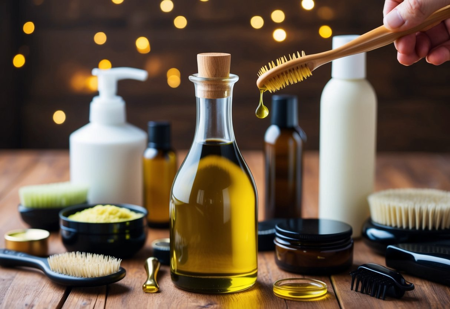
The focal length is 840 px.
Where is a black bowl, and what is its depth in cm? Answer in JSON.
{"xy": [104, 233], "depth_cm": 77.0}
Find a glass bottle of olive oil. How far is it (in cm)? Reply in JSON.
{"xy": [213, 194], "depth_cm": 69.2}
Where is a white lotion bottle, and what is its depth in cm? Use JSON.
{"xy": [347, 142], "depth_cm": 85.0}
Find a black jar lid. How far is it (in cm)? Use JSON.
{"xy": [312, 230], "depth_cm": 74.8}
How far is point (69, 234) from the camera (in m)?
0.781
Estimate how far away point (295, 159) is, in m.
0.899
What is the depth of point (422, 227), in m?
0.775
